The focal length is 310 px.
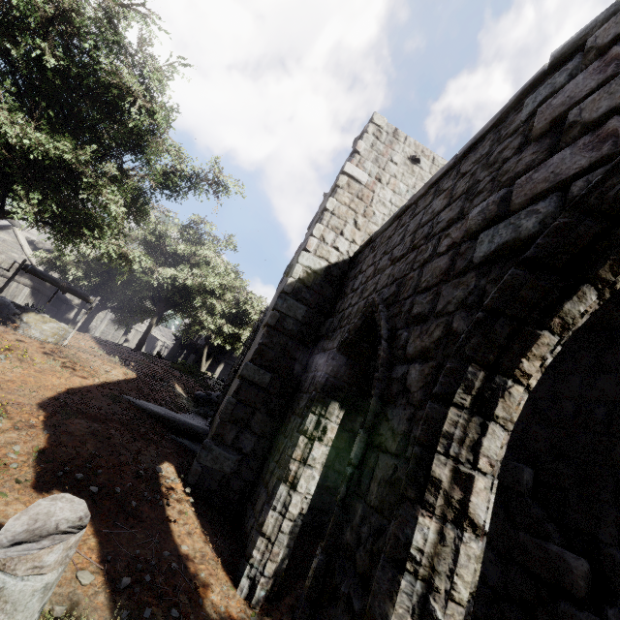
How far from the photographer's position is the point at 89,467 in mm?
4590

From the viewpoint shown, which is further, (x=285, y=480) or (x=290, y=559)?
(x=290, y=559)

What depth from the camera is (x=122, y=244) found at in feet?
30.1

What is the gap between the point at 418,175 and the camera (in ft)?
29.2

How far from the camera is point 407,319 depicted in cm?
333

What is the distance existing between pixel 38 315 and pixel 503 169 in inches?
505

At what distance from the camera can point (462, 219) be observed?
3268 mm

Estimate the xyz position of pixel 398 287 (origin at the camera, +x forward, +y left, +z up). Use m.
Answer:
(3.99, -1.14, 0.29)

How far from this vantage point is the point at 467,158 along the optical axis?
3.95m

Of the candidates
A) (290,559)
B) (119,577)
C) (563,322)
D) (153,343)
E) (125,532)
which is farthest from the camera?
(153,343)

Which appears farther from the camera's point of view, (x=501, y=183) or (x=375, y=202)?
(x=375, y=202)

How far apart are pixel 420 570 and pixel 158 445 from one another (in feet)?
19.8

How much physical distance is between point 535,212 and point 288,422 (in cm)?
493

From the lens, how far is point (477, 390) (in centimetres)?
203

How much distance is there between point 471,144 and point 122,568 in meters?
6.46

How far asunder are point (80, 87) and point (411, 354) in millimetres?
7718

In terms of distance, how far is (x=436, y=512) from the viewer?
1.84 metres

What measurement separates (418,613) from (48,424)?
594 centimetres

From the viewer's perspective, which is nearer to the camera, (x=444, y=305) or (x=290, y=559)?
(x=444, y=305)

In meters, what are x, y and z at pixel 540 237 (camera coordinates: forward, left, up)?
(1.98, -1.47, 0.46)

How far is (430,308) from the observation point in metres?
2.99

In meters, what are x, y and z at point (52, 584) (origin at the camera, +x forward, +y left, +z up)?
(2.32, 1.93, -2.06)

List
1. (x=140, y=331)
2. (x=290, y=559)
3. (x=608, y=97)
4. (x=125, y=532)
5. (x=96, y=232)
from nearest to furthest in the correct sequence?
1. (x=608, y=97)
2. (x=125, y=532)
3. (x=290, y=559)
4. (x=96, y=232)
5. (x=140, y=331)
